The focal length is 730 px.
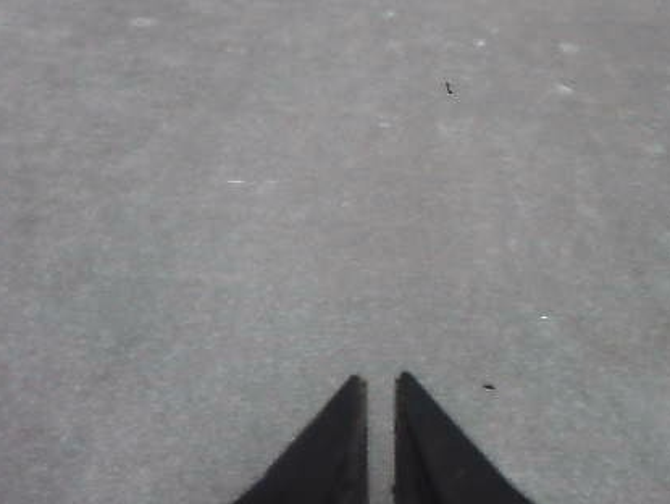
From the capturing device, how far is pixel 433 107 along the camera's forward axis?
43.5 cm

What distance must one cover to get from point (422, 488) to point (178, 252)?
0.24 m

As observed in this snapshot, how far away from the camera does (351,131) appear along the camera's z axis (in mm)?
406

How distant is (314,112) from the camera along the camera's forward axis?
42.1cm

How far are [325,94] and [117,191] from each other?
5.83 inches

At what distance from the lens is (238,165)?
1.223ft

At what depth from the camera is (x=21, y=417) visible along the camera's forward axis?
247 millimetres

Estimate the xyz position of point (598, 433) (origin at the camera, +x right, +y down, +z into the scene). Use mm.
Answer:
(90, 62, 249)

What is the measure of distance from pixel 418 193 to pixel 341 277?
77mm

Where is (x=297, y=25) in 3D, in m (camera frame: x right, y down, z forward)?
(-0.027, -0.163, 0.523)

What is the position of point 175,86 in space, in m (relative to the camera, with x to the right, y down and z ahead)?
(-0.094, -0.098, 0.438)

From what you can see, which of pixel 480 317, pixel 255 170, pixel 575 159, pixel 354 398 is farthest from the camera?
pixel 575 159

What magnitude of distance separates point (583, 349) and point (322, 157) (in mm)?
169

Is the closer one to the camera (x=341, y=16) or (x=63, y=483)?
(x=63, y=483)

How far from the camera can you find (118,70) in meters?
0.45

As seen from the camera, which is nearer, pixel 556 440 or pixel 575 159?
pixel 556 440

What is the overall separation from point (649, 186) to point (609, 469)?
0.19m

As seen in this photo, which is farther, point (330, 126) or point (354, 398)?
point (330, 126)

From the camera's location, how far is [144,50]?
0.47m

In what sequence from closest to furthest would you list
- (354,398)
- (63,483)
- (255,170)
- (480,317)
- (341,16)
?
(354,398)
(63,483)
(480,317)
(255,170)
(341,16)

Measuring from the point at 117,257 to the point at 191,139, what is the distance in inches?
3.92

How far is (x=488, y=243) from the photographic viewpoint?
33.1 centimetres

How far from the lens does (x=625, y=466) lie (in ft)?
0.79
